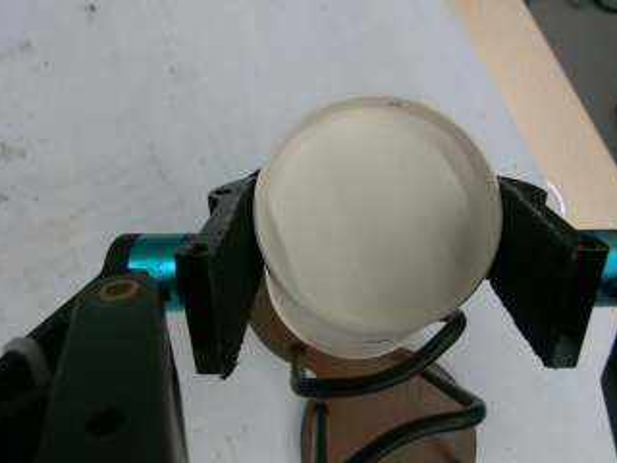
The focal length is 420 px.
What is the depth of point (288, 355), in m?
0.256
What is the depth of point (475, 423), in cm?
14.5
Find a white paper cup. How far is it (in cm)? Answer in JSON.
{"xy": [376, 203], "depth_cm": 10.0}
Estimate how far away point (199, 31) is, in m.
0.298
